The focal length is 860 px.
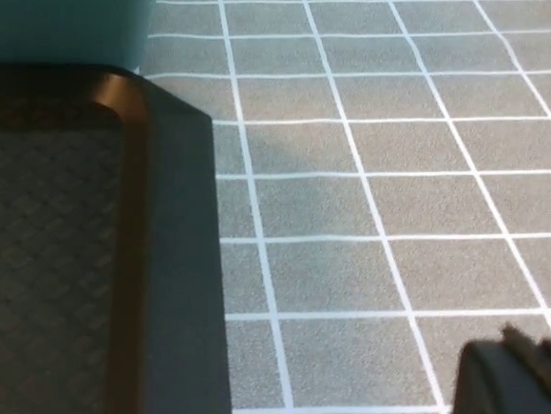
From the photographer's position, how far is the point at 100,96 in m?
0.389

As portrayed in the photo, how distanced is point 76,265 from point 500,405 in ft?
0.776

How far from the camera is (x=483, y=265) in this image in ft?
1.093

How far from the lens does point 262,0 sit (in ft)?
1.595

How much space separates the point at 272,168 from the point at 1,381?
15.0 centimetres

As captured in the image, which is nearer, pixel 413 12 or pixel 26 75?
pixel 26 75

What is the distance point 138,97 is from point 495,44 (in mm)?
200

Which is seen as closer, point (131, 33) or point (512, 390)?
point (512, 390)

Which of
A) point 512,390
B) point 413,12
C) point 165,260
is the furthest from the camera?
point 413,12

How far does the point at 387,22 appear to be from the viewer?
18.69 inches

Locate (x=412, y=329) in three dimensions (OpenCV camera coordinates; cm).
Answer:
(4.7, 4.2, 30.5)

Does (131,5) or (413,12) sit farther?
(413,12)

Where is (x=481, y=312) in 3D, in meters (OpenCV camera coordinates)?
(0.072, 0.037, 0.314)

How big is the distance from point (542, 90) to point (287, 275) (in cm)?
18.6

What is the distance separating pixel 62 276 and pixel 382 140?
160 millimetres

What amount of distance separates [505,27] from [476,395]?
1.342ft

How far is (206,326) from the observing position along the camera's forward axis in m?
0.262

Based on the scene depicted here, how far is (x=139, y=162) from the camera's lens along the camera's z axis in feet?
1.164

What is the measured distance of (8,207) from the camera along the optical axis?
0.334 metres

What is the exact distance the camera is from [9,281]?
30.3 cm

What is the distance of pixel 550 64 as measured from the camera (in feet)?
1.477

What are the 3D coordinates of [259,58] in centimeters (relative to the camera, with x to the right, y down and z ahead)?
(-0.8, -7.6, 43.8)

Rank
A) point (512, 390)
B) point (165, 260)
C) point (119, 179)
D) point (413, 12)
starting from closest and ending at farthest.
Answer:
point (512, 390) < point (165, 260) < point (119, 179) < point (413, 12)
